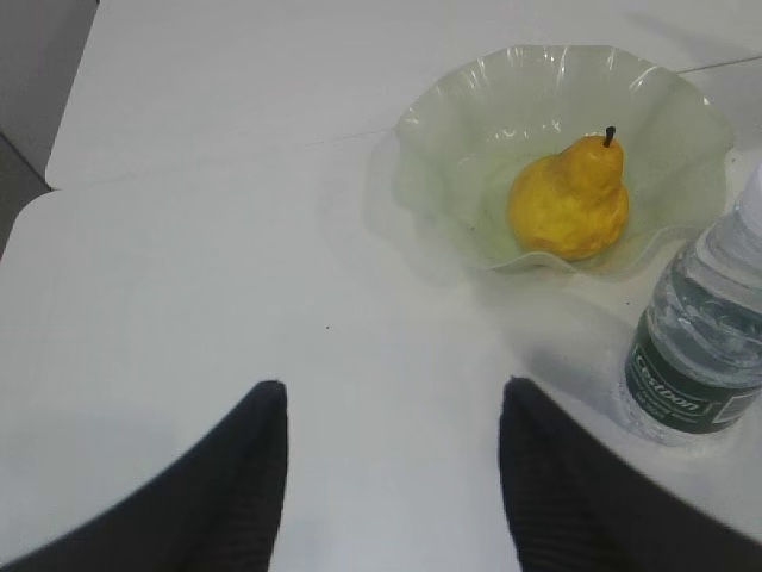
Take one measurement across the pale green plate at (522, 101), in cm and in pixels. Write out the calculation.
Real size ≈ 20.7 cm
Edge pixels: (400, 155), (723, 162)
Apparent size = √((723 − 400)² + (162 − 155)²) = 323 px
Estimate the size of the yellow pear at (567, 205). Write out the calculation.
Real size ≈ 6.9 cm
Edge pixels: (514, 233), (620, 179)
Apparent size = √((620 − 514)² + (233 − 179)²) = 119 px
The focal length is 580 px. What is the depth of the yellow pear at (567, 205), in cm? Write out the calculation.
Distance = focal length × real size / apparent size = 580 × 6.9 / 119 = 33.6 cm
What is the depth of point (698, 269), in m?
0.233
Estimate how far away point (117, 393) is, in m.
0.385
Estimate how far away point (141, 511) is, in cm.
7.3
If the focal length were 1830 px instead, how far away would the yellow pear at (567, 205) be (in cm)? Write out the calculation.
Distance = focal length × real size / apparent size = 1830 × 6.9 / 119 = 106.1 cm
